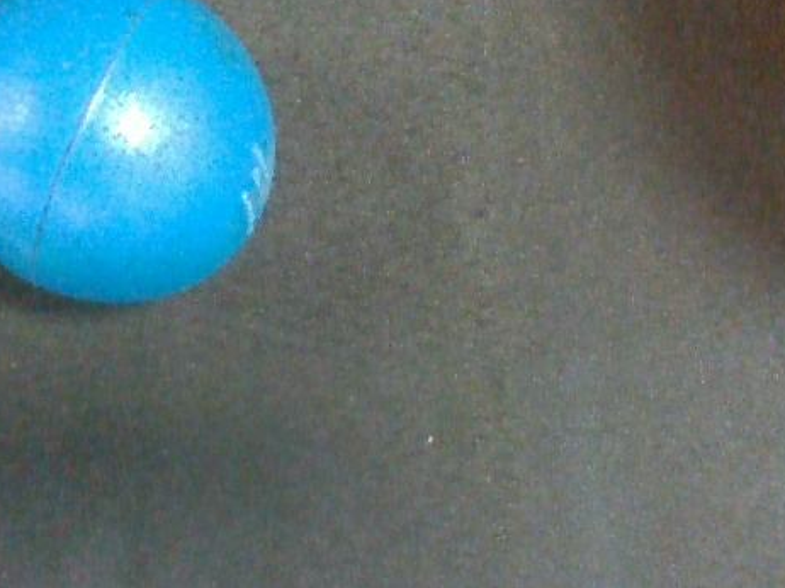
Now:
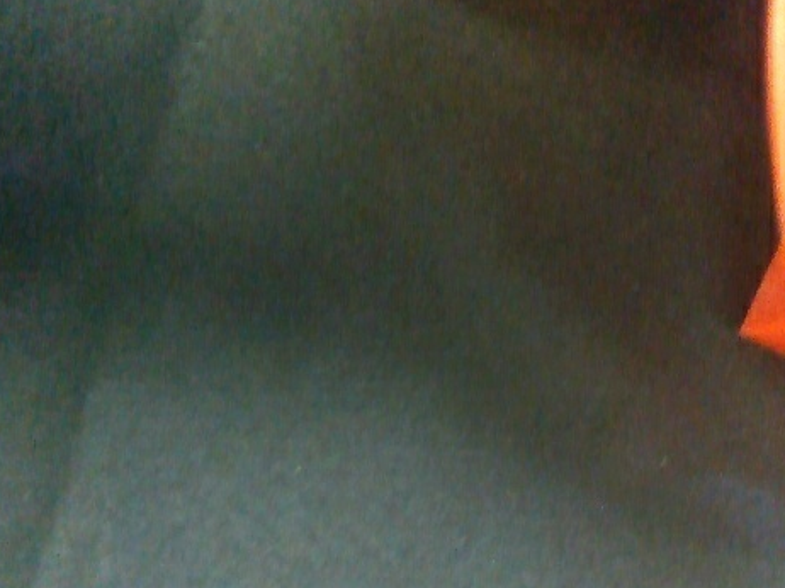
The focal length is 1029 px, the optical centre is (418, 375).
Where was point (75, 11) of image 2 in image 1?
[382, 69]
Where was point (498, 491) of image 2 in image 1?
out of view
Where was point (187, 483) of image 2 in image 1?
[616, 424]
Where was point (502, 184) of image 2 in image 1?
out of view
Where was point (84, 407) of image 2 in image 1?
[507, 393]
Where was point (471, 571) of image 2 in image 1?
out of view
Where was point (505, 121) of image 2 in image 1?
[773, 27]
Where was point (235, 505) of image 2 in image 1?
[662, 428]
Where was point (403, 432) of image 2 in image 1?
[781, 317]
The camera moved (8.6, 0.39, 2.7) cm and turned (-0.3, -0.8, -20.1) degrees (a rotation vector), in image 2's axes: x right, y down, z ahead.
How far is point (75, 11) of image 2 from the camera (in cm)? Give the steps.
In image 1: (382, 69)
Lens distortion: small
Without the rotation = (382, 69) rotated by (0.3, 0.8, 20.1) degrees = (505, 72)
Disparity in x = 505 − 75 = 430 px
Pixels from centre = 505 − 418 = 87 px
Depth = (focal length × move right − pixels from centre × move ahead) / disparity = (1029 × 8.6 − 87 × 2.7) / 430 = (8849.4 − 234.9) / 430 = 8614.5 / 430 = 20.0 cm
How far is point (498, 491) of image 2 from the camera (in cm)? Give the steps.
In image 1: out of view, so can't triangulate
Depth by eye ≈ 20.1 cm
